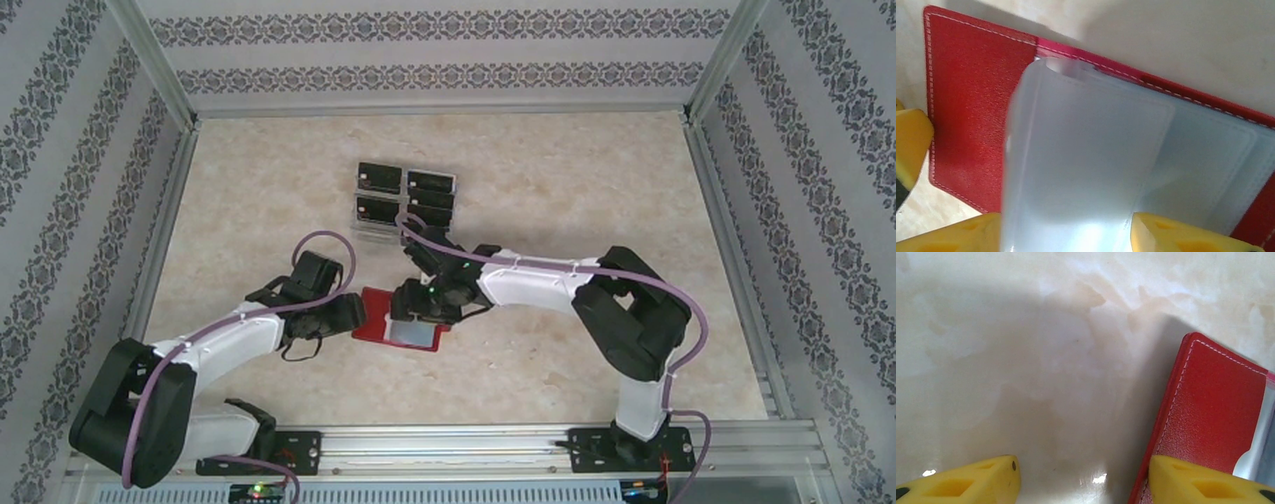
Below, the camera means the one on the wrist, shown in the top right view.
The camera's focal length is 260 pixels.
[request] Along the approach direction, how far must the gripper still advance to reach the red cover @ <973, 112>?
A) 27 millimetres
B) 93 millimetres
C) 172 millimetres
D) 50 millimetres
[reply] D
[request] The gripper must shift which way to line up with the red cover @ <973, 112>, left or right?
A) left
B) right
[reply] A
